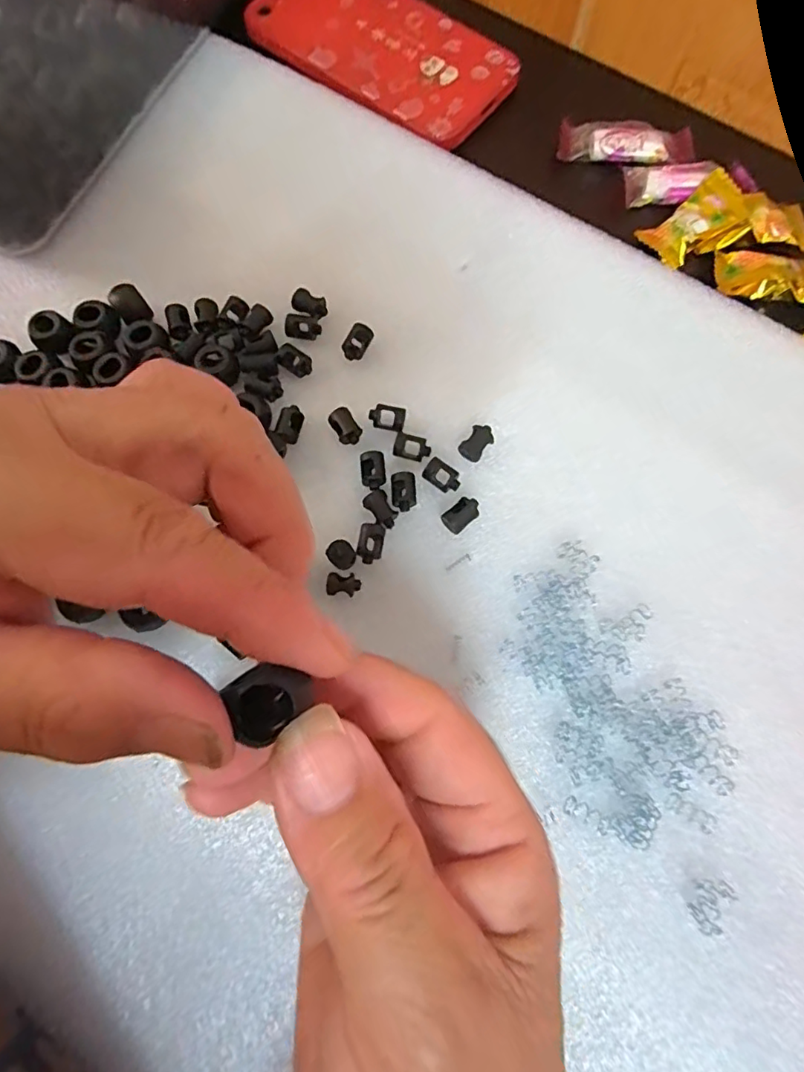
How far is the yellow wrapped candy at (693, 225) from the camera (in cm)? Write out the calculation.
Edge pixels: (662, 263), (750, 194)
Real span: about 5.2 cm
Apparent span = sqrt((750 - 662)^2 + (263 - 194)^2) = 112 px
Focal length: about 540 px
Depth = focal length * real span / apparent span = 540 * 5.2 / 112 = 25.1 cm
